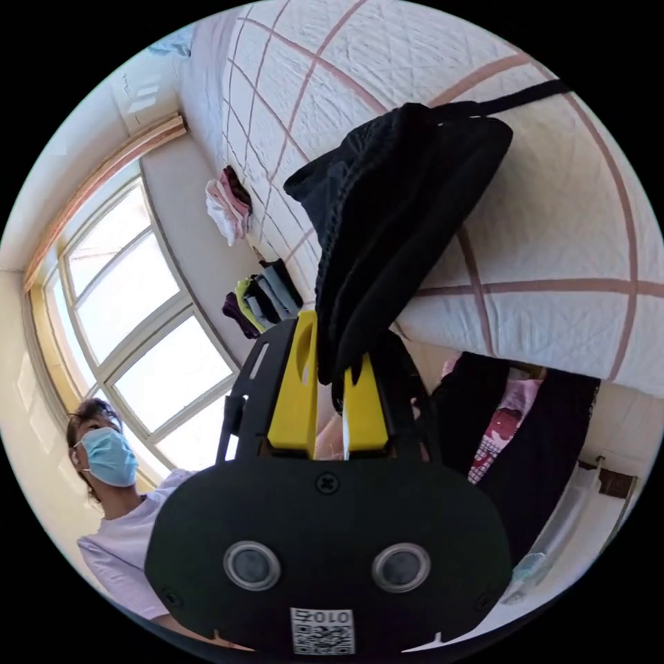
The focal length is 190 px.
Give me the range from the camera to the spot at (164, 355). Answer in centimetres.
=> Approx. 120.6 cm.
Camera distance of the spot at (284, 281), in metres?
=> Approx. 0.757 m.
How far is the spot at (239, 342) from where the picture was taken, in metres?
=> Approx. 1.224 m.
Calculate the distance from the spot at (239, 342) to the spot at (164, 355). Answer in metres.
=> Approx. 0.741 m.
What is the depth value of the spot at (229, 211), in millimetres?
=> Approx. 611 mm.
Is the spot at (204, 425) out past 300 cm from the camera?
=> No.
